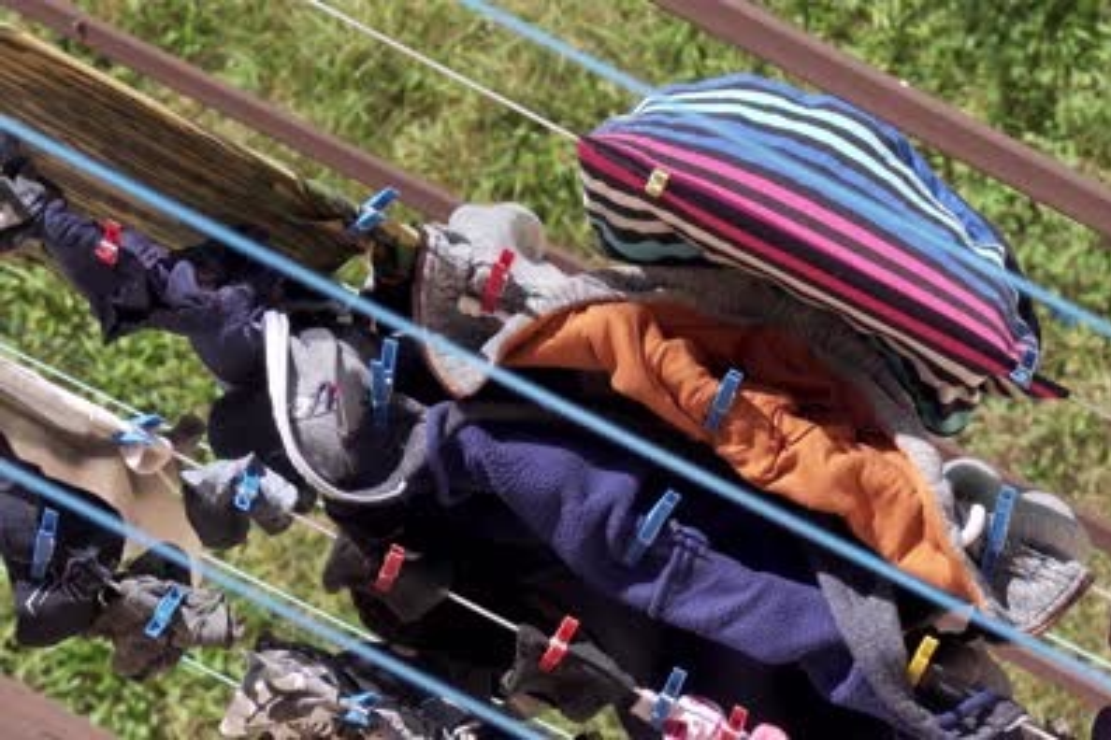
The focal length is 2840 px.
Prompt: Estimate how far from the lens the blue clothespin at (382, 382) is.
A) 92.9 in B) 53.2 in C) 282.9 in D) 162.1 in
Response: A) 92.9 in

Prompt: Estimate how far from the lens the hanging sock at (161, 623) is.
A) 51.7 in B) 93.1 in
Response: B) 93.1 in

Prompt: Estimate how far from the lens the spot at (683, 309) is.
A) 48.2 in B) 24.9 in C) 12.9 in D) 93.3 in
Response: D) 93.3 in

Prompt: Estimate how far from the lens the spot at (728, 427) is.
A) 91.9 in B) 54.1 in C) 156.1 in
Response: A) 91.9 in

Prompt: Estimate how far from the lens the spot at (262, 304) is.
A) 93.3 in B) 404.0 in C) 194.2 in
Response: A) 93.3 in

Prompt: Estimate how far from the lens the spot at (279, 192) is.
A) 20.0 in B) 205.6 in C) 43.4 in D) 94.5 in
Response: D) 94.5 in

